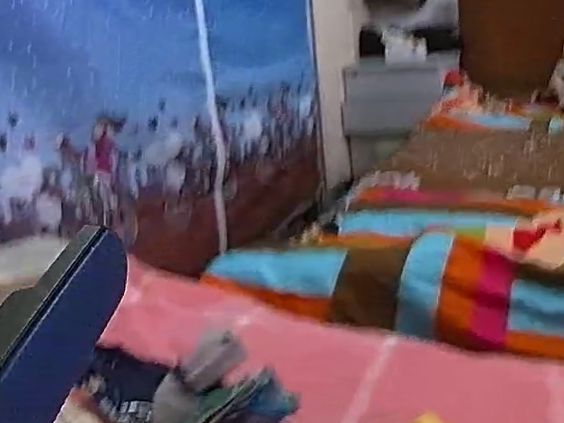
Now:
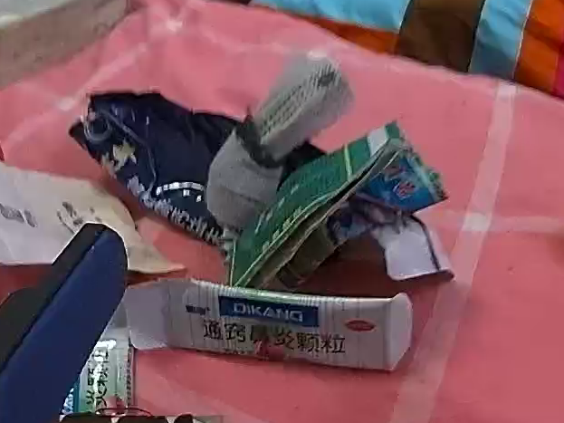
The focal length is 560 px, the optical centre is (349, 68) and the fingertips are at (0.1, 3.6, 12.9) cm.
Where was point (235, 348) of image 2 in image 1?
out of view
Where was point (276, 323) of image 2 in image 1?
out of view
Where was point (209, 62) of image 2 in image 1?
[161, 323]
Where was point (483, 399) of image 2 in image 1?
out of view
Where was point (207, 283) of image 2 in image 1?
out of view
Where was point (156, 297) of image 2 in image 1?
out of view
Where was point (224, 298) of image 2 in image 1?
out of view
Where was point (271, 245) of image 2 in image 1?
out of view
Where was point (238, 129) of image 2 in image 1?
[173, 369]
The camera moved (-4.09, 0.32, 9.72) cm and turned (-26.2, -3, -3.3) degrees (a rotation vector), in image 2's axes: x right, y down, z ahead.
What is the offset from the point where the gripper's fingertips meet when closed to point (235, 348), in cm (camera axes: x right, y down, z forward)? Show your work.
Match in image 1: out of view, so can't triangulate
Depth: about 13.6 cm
Right of the camera: about -3.1 cm
Down from the camera: about 7.6 cm
From the fingertips = (right, down, depth) - fingertips = (-3.1, 7.6, 13.6) - (0.1, 3.6, 12.9) = (-3.2, 4.0, 0.7) cm
Would closing now pinch that exact spot? no
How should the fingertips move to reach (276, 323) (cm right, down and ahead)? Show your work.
Match in image 1: out of view, so can't triangulate
Depth: about 13.3 cm
Right of the camera: about -1.9 cm
Down from the camera: about 6.6 cm
From the fingertips = (right, down, depth) - fingertips = (-1.9, 6.6, 13.3) - (0.1, 3.6, 12.9) = (-2.0, 3.0, 0.4) cm
Would closing now pinch that exact spot? no
